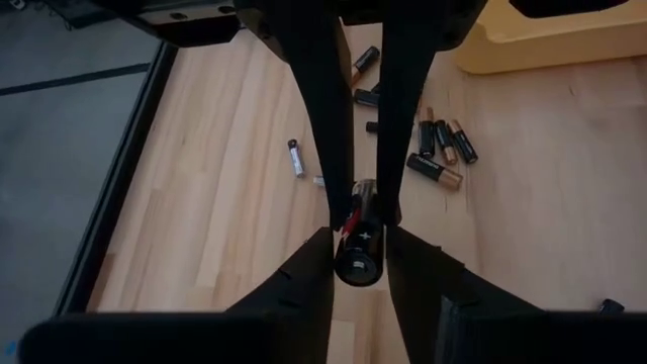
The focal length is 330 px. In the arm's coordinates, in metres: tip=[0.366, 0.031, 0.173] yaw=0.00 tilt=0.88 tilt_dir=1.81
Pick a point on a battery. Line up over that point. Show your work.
Battery: pixel (293, 145)
Where the gripper would land: (356, 242)
Offset right in the picture ≈ -0.091 m
Offset up in the picture ≈ 0.164 m
Picture right, in the arm's axes = (cos(yaw), sin(yaw)) = (cos(0.00), sin(0.00)) = (1.000, 0.000)
Picture up, in the arm's axes = (-sin(yaw), cos(yaw)) = (0.000, 1.000)
Move = offset right × picture right + offset up × picture up = -0.091 × (1.000, 0.000) + 0.164 × (0.000, 1.000) = (-0.091, 0.164) m
New position = tip + move = (0.366, 0.031) + (-0.091, 0.164) = (0.275, 0.195) m
Length of the move = √((-0.091)² + 0.164²) = 0.188 m
Lined up before moving (within 0.02 m)? 0.188 ≥ 0.02, so no
